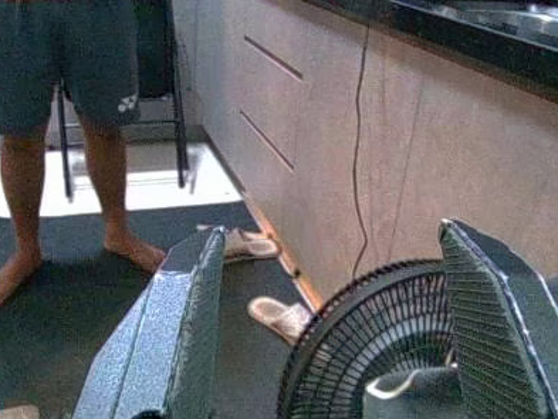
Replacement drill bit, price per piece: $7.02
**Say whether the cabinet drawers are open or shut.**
The drawers are shut.

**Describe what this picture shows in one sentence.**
Between two gripper jaws, a black fan sits by a row of cabinets with a sink above, while a barefoot person in shorts stands on a dark floor covering near some slippers.

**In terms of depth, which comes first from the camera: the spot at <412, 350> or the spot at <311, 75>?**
The spot at <412, 350>

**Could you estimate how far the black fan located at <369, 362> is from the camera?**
Approx. 64.5 centimeters

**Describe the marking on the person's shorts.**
There is a small white logo near the hem of one leg.

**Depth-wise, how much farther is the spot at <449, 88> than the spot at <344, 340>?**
Approx. 24.0 centimeters

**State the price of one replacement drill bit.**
$7.02

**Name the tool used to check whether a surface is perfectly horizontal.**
A spirit level

